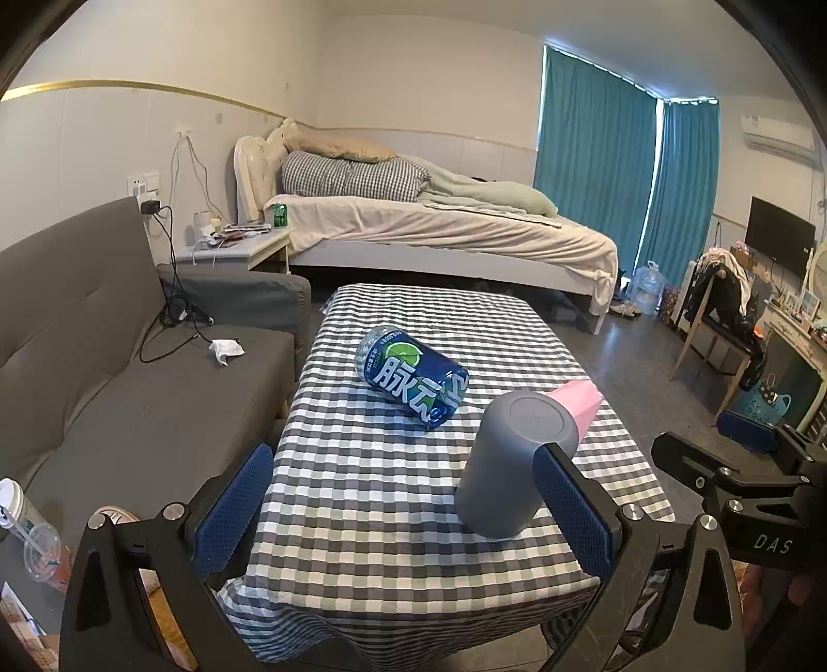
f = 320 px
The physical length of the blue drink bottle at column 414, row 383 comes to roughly 122 mm.
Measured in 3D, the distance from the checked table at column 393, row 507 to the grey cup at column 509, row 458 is 111 mm.
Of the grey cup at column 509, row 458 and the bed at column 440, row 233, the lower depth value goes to the grey cup.
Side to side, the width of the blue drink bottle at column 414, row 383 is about 65 mm.
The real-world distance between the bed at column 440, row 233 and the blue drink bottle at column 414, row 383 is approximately 1365 mm.
